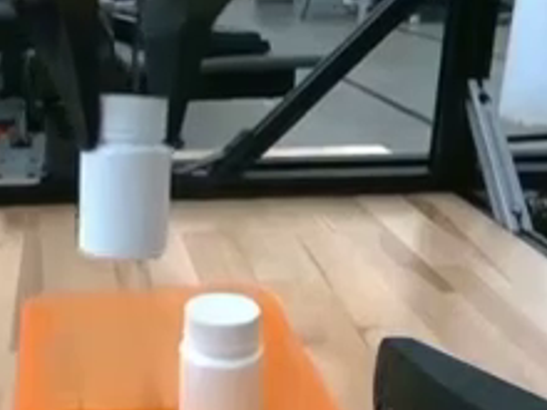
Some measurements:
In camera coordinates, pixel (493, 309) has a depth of 59.5 centimetres.
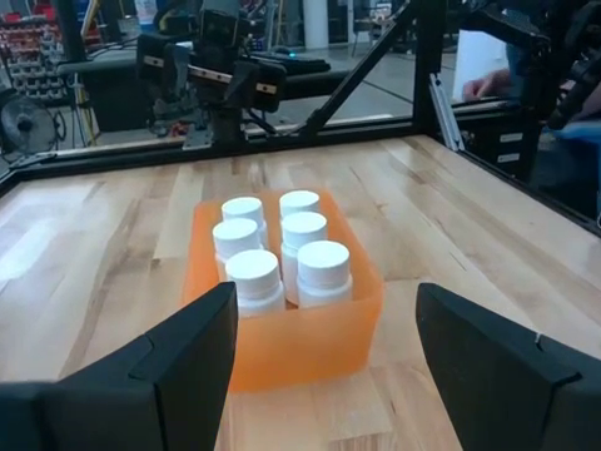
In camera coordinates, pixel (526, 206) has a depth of 49.5 centimetres.
